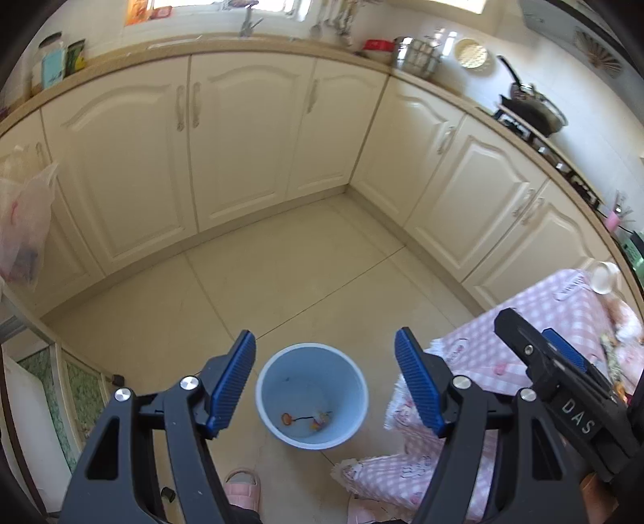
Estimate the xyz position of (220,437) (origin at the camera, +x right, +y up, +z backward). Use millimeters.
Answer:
(-309, -502, -569)

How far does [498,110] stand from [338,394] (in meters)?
1.382

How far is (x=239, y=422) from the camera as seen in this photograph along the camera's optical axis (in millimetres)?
615

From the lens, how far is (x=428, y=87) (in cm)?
76.9

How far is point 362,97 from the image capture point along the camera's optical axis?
2.950 ft

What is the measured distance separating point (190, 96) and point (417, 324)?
3.812 feet

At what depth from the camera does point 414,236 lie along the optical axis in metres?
1.203

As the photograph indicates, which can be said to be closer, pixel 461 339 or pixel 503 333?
pixel 503 333

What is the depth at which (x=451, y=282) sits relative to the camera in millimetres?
1133

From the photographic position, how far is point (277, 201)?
3.648 feet

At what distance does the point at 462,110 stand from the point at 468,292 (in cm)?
83.4

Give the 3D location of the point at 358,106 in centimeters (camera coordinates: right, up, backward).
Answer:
(15.2, 72.9, -93.4)

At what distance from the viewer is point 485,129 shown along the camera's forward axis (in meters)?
0.693

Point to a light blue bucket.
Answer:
(312, 394)

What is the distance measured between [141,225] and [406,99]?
1188mm

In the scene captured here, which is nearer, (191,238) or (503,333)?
(503,333)

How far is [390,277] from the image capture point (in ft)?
3.669

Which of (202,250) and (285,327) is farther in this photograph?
(202,250)
